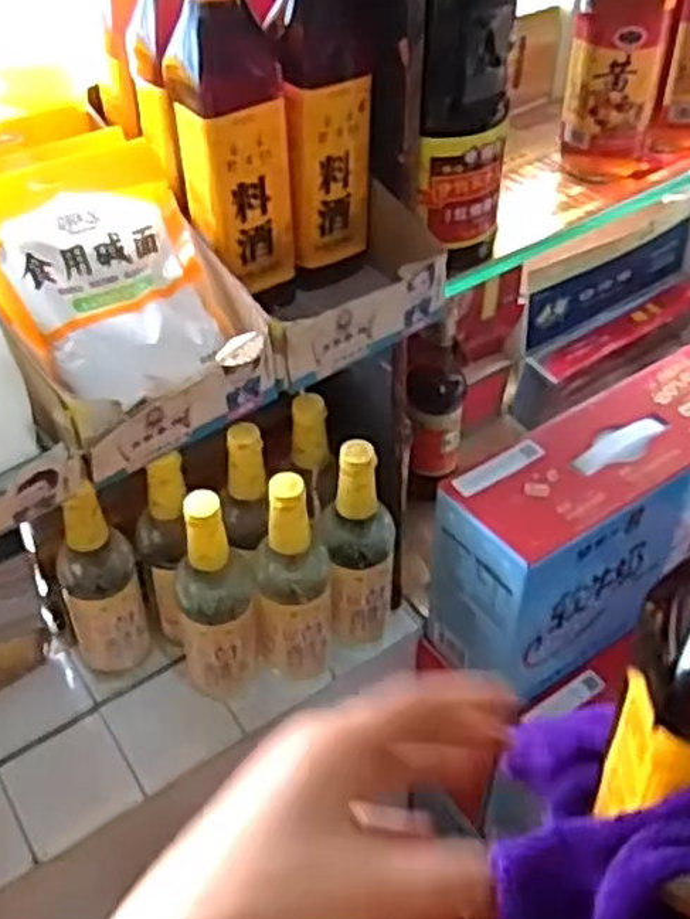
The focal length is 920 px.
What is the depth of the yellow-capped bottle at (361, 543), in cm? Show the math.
Opposite edges: (344, 442), (373, 643)
Actual size ~ 17.6 cm
Size in the image = sqrt((373 - 344)**2 + (643 - 442)**2) = 203 px
Depth = focal length * actual size / size in the image = 920 * 17.6 / 203 = 79.8 cm
